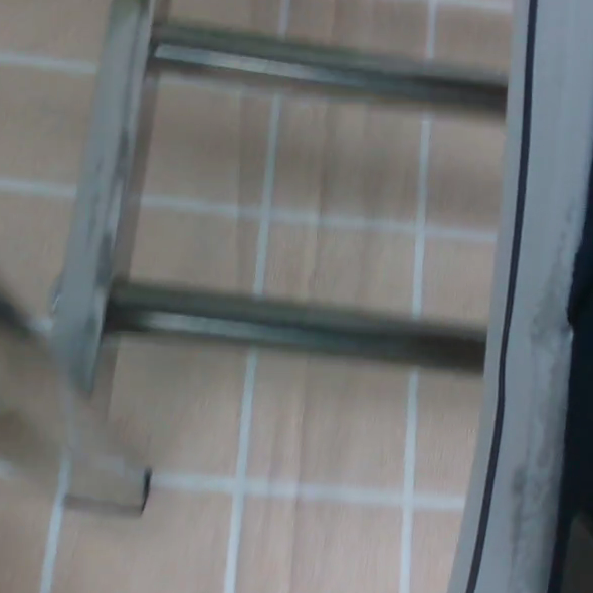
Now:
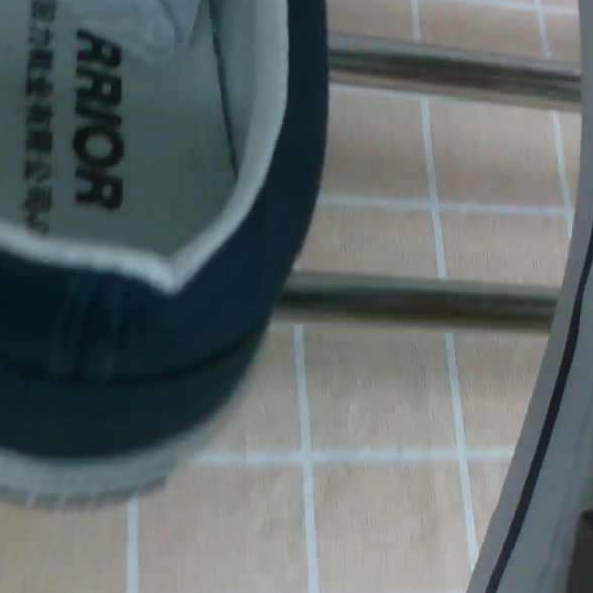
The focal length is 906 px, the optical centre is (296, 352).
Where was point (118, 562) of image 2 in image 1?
hidden
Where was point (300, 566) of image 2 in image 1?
out of view
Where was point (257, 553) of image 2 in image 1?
out of view
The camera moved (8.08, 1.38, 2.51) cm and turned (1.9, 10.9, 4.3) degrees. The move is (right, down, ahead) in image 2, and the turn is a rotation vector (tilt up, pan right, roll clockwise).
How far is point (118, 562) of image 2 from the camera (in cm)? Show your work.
Same point in image 1: hidden, so can't triangulate
Estimated depth ≈ 24.7 cm
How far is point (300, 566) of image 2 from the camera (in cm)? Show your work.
Same point in image 1: out of view, so can't triangulate
Estimated depth ≈ 25.9 cm
